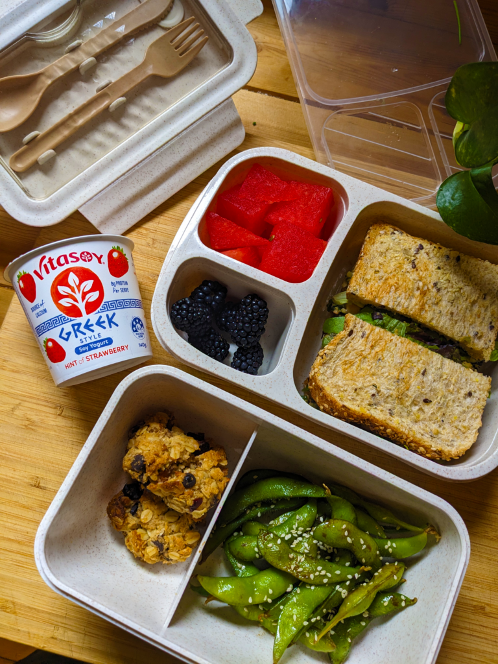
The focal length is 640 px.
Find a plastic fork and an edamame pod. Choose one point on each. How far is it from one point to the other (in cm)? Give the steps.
Plastic fork: pixel (152, 64), depth ≈ 37.5 cm
Edamame pod: pixel (266, 495), depth ≈ 38.1 cm
Difference across the image ≈ 26.3 cm
Depth difference = 38.1 - 37.5 = 0.6 cm
Distance = √(difference across the image² + depth difference²) = √(26.3² + 0.6²) = 26.3 cm
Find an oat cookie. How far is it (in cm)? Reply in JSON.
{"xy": [176, 465], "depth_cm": 36.1}
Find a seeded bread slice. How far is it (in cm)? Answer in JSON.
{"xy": [399, 390], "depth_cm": 37.5}
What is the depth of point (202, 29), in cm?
37.6
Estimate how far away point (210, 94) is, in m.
0.376
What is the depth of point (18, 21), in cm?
35.7
